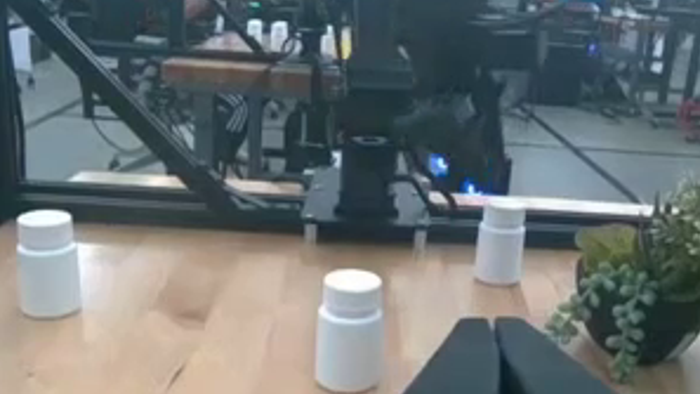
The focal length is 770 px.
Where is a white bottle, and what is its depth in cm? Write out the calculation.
Location: (48, 246)
Endpoints: (46, 210), (51, 316)
Apparent span = sqrt((51 - 46)^2 + (316 - 210)^2) = 106 px
True span ≈ 7.5 cm
Distance = focal length * true span / apparent span = 770 * 7.5 / 106 = 54.5 cm
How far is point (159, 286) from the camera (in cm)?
61.3
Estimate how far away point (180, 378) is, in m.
0.481
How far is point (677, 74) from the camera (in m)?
4.573
